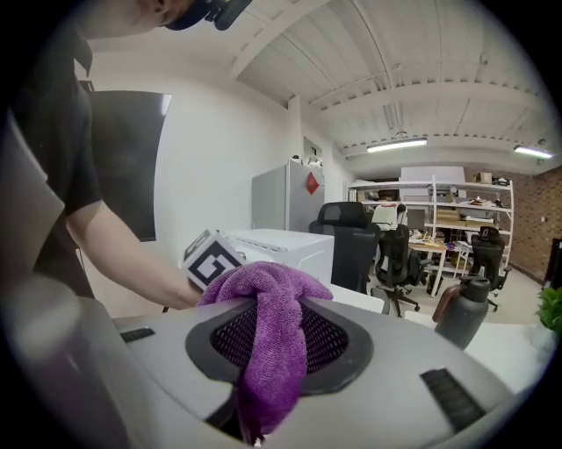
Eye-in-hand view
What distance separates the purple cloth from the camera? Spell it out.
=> Nine centimetres
